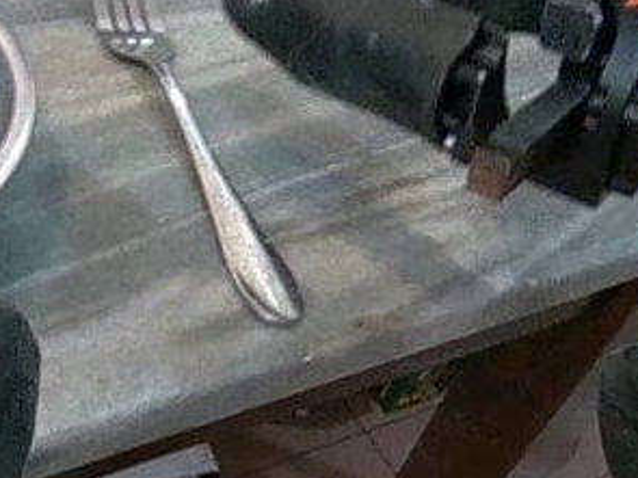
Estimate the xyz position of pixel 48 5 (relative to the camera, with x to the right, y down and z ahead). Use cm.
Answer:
(-9.4, -8.0, 30.4)

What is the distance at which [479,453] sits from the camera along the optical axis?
508mm

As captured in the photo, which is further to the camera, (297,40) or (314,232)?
(314,232)

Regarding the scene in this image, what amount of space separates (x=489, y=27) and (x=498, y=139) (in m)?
0.03

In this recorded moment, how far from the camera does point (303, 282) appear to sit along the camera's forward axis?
23.5cm

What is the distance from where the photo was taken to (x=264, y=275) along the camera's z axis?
230 mm

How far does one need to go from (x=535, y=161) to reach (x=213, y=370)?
0.09m

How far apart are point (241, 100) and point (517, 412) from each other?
0.871ft

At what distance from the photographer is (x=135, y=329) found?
0.675ft

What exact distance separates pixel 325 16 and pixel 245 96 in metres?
0.09

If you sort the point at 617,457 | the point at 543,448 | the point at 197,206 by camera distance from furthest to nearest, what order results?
1. the point at 543,448
2. the point at 197,206
3. the point at 617,457

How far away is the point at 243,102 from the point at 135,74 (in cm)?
3.6

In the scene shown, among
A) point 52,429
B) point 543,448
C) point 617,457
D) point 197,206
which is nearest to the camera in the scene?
point 617,457

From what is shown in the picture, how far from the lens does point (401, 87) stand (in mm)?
201

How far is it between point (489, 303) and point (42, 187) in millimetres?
130

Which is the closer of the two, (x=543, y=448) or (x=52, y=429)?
(x=52, y=429)

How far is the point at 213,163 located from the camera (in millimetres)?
258

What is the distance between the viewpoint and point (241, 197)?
0.25 meters

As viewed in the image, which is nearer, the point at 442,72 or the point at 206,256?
the point at 442,72

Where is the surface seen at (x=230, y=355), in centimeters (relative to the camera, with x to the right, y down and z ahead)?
(-2.2, 2.9, 20.9)

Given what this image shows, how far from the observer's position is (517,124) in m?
0.18

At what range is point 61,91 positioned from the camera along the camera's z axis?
267 mm

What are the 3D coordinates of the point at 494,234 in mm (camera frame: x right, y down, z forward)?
(53, -1, 274)
